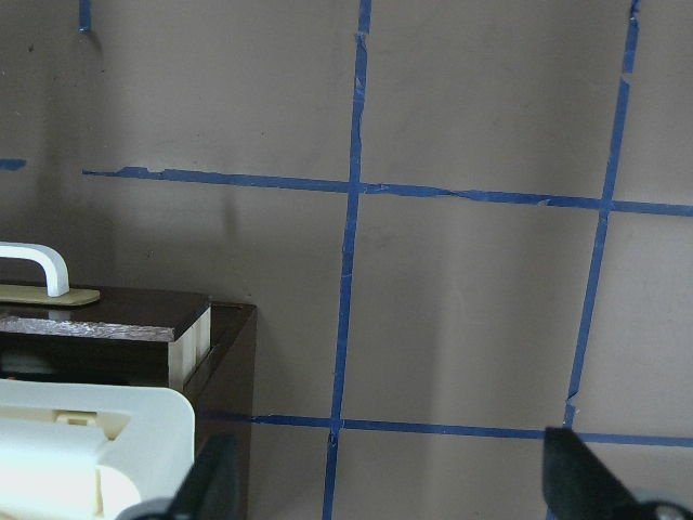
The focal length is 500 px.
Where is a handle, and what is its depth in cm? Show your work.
Location: (54, 265)
Opposite edges: (13, 242), (68, 286)
Apparent span = √((68 − 13)² + (286 − 242)²) = 70 px
Physical span ≈ 4.8 cm
Distance = focal length × physical span ÷ apparent span = 500 × 4.8 ÷ 70 = 34.3 cm
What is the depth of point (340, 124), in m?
0.46
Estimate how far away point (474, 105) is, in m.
0.45
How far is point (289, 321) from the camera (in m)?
0.49
